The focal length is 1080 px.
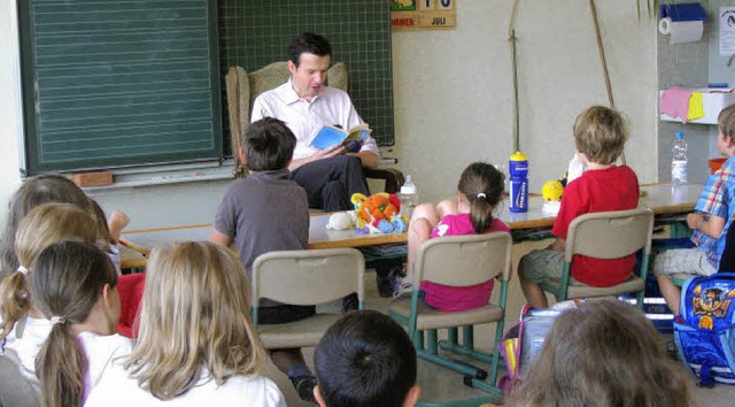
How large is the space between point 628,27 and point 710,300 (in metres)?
3.76

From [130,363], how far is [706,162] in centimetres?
617

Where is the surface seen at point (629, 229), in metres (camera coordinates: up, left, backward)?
(-0.10, -1.02, -4.21)

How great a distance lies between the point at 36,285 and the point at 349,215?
198 centimetres

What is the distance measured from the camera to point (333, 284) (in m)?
3.65

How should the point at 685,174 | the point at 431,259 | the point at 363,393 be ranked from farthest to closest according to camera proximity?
the point at 685,174, the point at 431,259, the point at 363,393

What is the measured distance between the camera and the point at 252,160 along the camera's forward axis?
12.7 ft

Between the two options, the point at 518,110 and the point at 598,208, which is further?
the point at 518,110

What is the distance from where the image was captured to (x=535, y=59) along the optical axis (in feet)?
23.8

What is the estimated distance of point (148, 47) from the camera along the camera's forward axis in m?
6.02

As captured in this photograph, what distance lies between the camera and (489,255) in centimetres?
388

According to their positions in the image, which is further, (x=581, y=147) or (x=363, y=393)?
(x=581, y=147)

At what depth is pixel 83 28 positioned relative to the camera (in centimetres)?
585

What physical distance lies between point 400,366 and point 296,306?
1812 mm

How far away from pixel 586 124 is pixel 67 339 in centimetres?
244

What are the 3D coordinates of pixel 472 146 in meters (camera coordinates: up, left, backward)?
(0.38, -0.70, -7.23)

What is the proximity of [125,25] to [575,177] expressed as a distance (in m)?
2.76

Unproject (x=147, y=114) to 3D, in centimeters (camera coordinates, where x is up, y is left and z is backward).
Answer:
(50, 124, -609)

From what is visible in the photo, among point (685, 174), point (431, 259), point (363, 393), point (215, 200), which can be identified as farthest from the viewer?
point (215, 200)

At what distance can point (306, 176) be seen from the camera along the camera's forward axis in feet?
18.6

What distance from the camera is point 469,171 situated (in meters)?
3.95

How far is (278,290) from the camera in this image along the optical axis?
11.8 feet

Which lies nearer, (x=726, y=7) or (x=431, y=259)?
(x=431, y=259)
